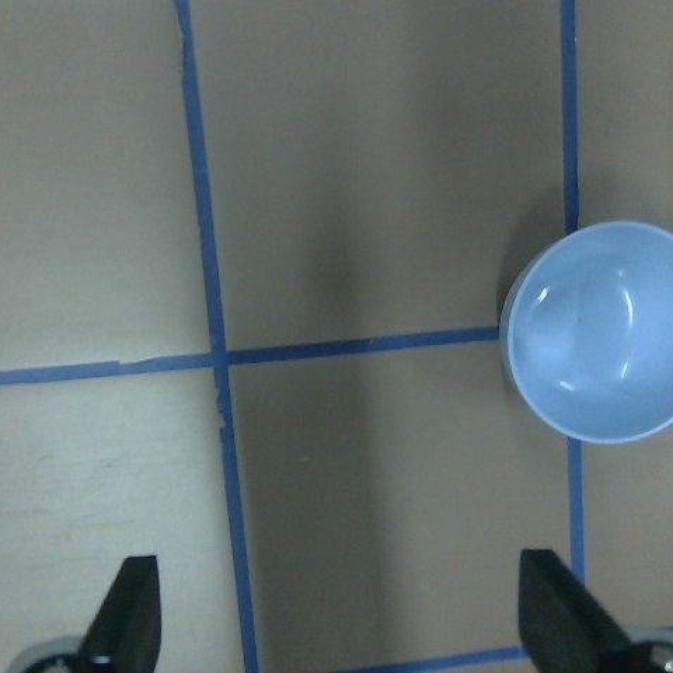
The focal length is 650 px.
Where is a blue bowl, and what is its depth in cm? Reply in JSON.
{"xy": [610, 321], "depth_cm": 45.2}
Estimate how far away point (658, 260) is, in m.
0.424
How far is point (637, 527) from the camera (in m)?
0.492
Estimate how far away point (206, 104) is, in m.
0.421
